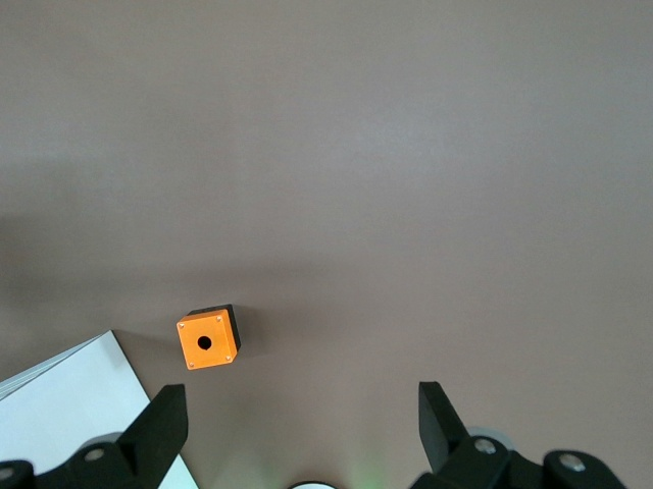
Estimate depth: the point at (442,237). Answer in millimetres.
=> About 636 mm.
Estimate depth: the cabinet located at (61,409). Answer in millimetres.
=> About 492 mm.
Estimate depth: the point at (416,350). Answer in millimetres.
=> About 664 mm.
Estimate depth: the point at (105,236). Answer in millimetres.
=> About 641 mm.
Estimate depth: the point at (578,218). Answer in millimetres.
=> About 628 mm.
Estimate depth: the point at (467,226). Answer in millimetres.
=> About 632 mm.
